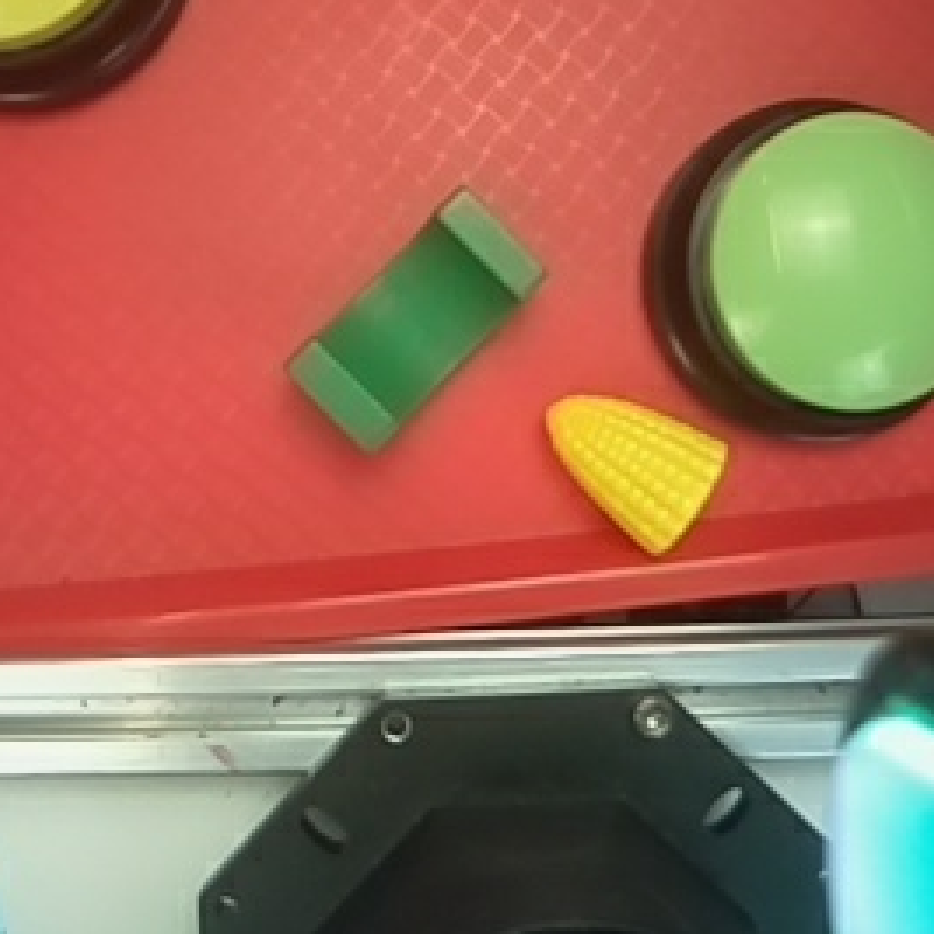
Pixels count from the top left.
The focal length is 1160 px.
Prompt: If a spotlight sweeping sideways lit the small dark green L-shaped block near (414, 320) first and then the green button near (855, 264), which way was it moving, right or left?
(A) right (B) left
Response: (A) right

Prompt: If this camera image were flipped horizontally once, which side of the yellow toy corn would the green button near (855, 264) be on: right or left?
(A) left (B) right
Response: (A) left

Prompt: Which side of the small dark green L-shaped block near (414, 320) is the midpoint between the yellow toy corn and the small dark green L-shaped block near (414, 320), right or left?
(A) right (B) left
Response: (A) right

